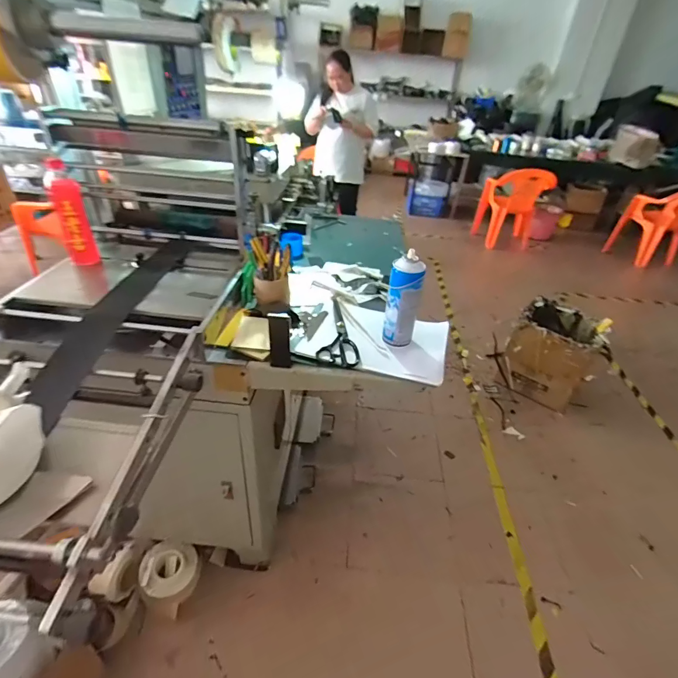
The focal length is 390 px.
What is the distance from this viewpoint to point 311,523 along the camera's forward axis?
4.751 feet

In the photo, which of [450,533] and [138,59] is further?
[450,533]

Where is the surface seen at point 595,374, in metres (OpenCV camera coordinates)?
(1.434, 0.198, 2.182)

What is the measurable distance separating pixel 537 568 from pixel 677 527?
574mm

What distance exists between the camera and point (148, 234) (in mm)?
946

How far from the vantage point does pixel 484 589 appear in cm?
130.4

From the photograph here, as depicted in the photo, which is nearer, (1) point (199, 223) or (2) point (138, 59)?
(1) point (199, 223)

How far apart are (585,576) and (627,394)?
3.737ft

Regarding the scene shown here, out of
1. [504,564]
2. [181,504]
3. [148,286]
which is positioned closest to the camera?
[148,286]

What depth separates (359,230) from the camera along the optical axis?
4.646 feet

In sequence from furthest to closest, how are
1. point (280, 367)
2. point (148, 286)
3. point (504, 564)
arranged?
point (504, 564), point (148, 286), point (280, 367)

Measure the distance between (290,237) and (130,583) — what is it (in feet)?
3.738

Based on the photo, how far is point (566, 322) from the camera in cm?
208.2

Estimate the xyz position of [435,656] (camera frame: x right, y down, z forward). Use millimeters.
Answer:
(284, 939, 1153)

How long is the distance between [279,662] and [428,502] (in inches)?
29.14

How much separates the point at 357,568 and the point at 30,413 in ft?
3.875

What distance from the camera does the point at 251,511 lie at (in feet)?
3.482

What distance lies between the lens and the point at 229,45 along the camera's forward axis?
124.8 centimetres

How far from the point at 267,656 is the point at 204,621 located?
0.217 m

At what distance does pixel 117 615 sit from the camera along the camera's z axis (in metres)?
1.104

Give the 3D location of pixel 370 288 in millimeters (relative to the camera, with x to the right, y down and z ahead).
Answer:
(82, -133, 1023)

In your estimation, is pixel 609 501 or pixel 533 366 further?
pixel 533 366

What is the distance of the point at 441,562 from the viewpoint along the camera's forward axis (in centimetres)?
137.7
